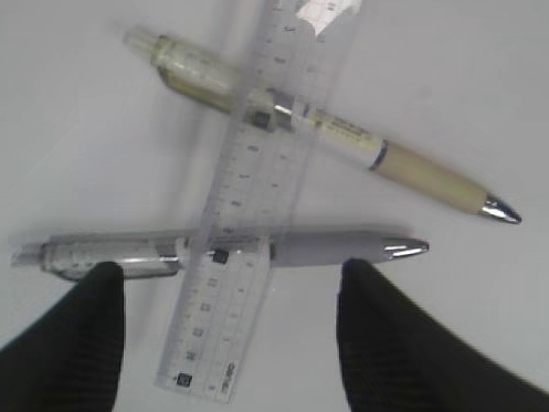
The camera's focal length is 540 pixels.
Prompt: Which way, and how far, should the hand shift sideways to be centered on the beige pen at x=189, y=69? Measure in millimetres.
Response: Estimate: 14mm to the left.

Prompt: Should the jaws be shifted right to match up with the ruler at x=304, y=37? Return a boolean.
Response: True

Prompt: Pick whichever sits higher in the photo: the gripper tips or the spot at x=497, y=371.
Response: The gripper tips are higher in the photo.

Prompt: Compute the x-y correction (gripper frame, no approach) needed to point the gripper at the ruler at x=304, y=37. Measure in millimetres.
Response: Shift 25mm to the right and 45mm up.

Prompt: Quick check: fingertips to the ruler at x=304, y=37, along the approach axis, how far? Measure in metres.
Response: 0.084m along the approach axis.

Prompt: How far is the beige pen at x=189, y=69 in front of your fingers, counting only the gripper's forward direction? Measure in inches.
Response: Something like 3.2in.

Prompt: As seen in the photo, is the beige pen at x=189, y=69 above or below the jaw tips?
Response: The beige pen at x=189, y=69 appears above the jaw tips in the photo.

